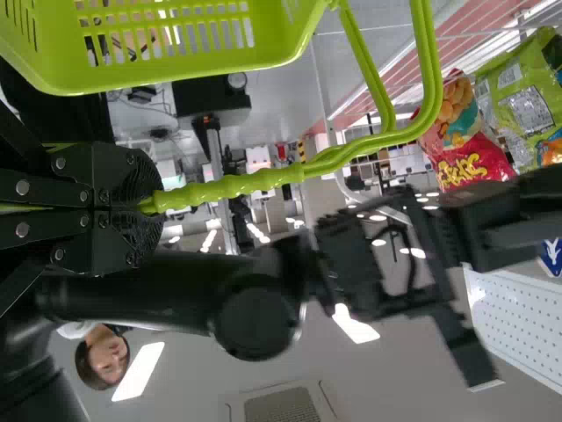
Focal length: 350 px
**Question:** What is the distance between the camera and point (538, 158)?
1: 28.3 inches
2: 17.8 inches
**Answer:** 2

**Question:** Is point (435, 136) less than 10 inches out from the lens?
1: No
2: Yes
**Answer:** 1

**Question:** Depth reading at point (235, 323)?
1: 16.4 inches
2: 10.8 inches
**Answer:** 2

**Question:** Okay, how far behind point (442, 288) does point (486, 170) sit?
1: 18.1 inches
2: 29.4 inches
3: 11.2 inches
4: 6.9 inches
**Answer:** 3

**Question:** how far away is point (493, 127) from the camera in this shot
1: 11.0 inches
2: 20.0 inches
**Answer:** 2

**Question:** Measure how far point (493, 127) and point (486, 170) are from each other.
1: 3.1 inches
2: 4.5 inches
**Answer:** 1

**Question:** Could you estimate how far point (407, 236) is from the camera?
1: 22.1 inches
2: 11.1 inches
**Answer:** 2

